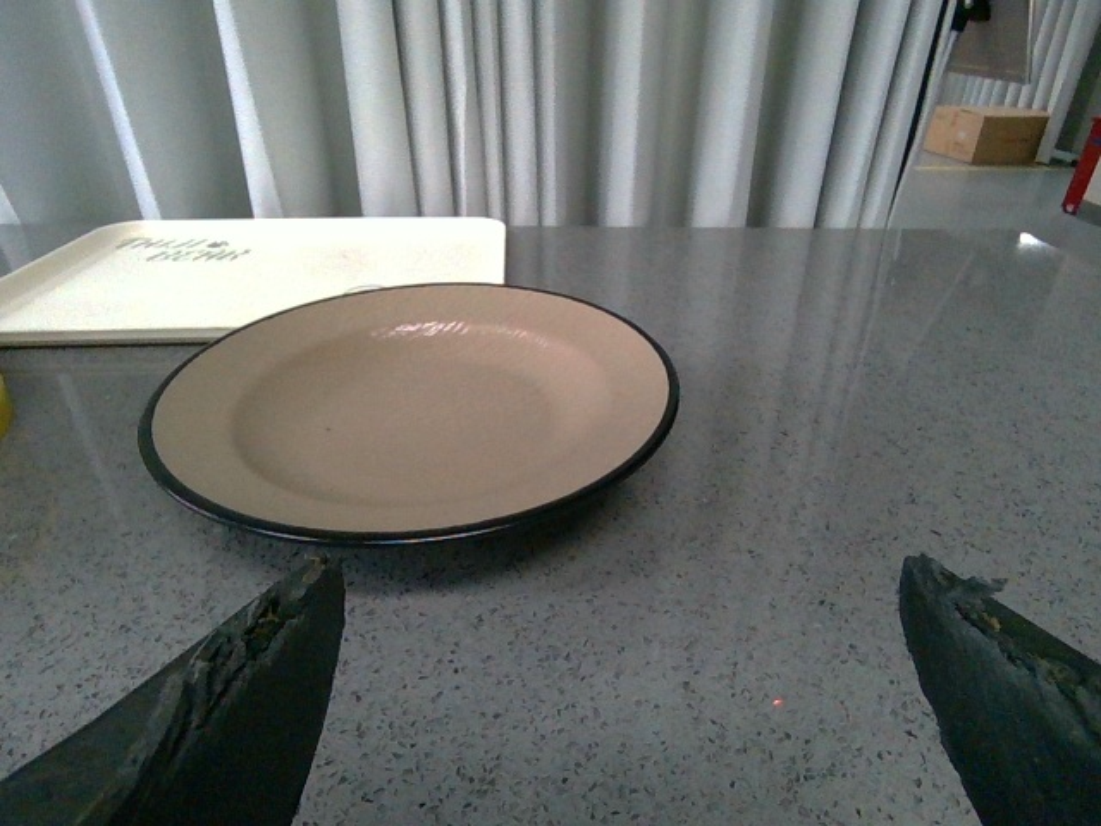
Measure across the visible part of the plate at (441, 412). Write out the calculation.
Real size ≈ 21.2 cm
Edges: (140, 435), (677, 392)
Apparent size = √((677 − 140)² + (435 − 392)²) = 539 px
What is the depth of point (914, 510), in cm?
30.3
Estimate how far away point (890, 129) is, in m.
0.677
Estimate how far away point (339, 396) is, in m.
0.344
